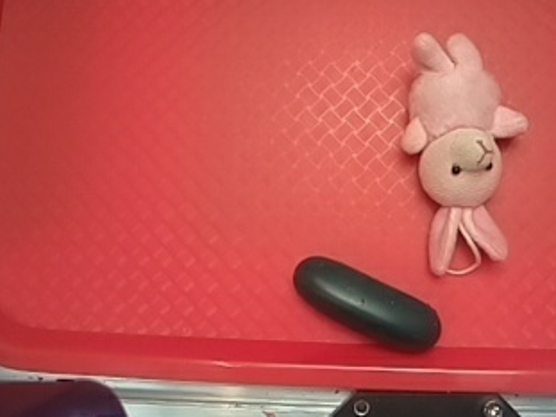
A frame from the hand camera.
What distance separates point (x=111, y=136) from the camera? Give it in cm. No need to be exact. 33 centimetres
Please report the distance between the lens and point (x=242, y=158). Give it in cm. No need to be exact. 32 centimetres
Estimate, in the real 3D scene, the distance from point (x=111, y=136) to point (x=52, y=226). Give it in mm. 57 millimetres
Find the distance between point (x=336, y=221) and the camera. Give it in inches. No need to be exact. 12 inches
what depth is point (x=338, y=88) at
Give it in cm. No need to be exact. 31 centimetres
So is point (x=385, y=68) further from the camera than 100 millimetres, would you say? yes
